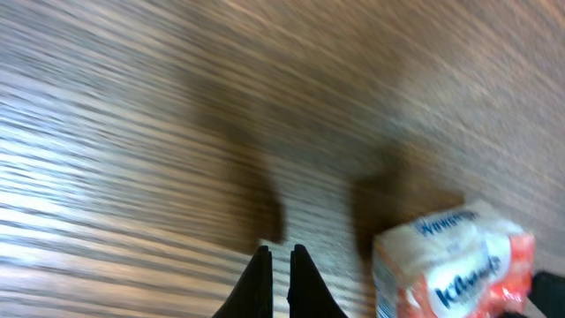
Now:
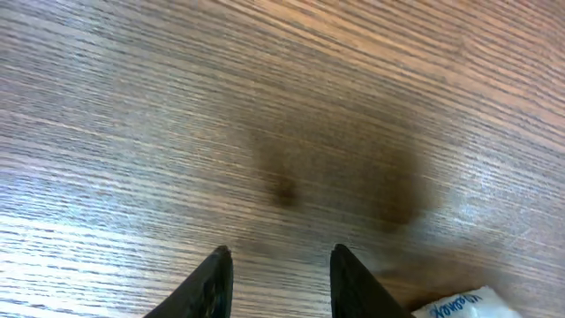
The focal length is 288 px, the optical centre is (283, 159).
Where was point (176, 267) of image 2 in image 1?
[74, 132]
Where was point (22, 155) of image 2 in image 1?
out of view
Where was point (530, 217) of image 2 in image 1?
[533, 137]
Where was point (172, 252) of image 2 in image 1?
[68, 107]
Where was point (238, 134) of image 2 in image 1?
out of view
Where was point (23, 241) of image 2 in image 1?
out of view
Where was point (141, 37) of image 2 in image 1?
out of view
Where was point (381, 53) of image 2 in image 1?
out of view
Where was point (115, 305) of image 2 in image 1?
out of view
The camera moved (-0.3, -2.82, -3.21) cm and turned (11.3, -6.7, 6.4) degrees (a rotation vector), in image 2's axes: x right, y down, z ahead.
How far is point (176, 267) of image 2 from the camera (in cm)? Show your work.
Match in image 1: (74, 132)
Lens distortion: small
With the camera's turn undone = (74, 132) rotated by (-11.3, 6.7, -6.4) degrees = (122, 209)
Disparity in y = 209 - 267 = -58 px
Pixels from centre = 209 - 159 = 50 px
Depth = (focal length * move down - pixels from centre * move ahead) / disparity = (288 * (-2.82) - 50 * (-3.21)) / (-58) = (-812.16 - (-160.5)) / (-58) = -651.66 / (-58) = 11.2 cm
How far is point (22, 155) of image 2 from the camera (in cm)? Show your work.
Match in image 1: out of view, so can't triangulate
Depth ~ 9.6 cm
